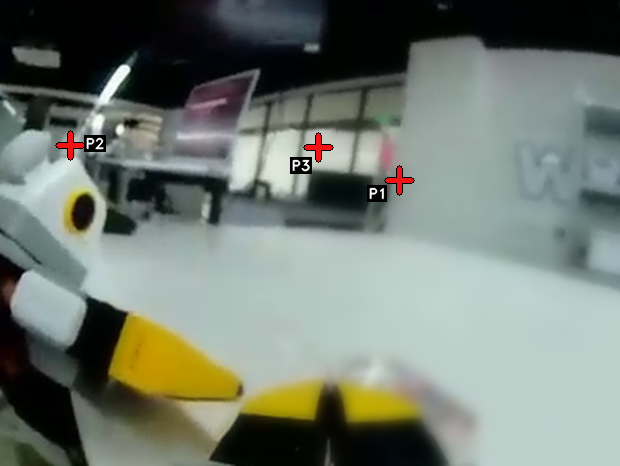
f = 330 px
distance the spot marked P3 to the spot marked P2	4.6 m.
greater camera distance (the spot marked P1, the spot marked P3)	The spot marked P3.
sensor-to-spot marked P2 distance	4.8 m.
